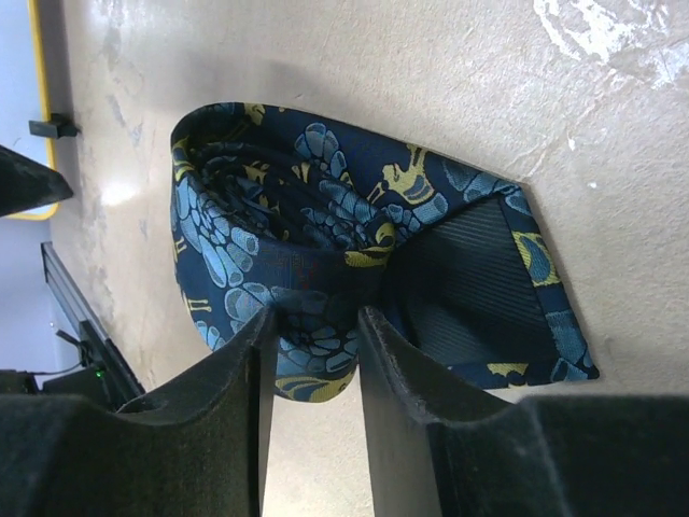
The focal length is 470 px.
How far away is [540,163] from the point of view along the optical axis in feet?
0.427

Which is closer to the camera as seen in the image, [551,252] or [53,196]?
[551,252]

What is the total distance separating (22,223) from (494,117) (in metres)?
0.702

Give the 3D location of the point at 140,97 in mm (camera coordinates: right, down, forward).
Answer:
(-140, -110, 315)

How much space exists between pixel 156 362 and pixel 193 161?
0.954 ft

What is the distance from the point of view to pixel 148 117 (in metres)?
0.314

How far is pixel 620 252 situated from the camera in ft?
0.394

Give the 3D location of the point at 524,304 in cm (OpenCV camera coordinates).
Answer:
(5.2, 1.3, 13.7)

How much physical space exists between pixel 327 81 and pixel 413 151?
0.174 ft

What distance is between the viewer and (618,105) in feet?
0.375

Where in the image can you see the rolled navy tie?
[309,205]

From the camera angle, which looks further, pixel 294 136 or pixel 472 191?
pixel 294 136

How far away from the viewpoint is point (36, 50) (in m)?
0.402

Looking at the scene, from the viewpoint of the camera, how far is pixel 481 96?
5.47 inches

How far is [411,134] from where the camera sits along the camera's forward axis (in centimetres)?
15.9

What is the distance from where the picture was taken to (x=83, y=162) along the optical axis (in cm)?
44.7

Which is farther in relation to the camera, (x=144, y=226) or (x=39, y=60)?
(x=39, y=60)

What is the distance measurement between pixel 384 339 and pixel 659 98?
8.3 cm
